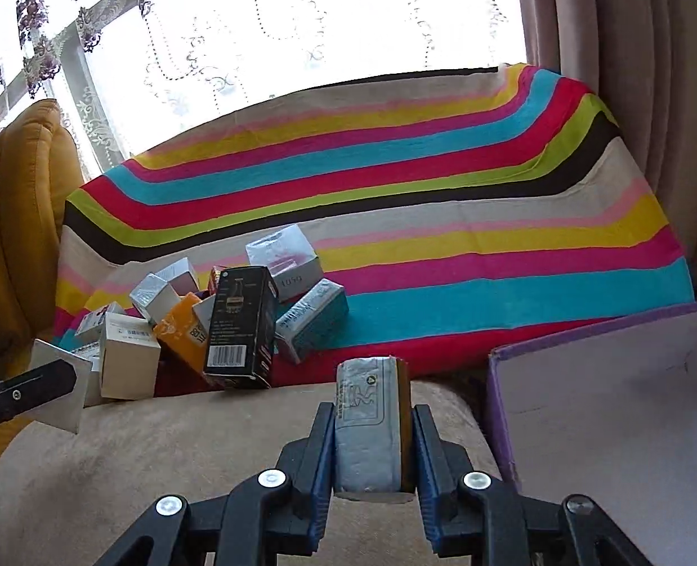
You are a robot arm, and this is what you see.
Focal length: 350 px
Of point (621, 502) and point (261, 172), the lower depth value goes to point (621, 502).
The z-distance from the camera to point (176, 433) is 0.178 metres.
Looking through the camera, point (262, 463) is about 0.148 metres away.
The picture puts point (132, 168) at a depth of 0.616 metres.
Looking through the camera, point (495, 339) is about 0.252 metres away.
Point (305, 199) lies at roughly 0.541 metres from the camera.
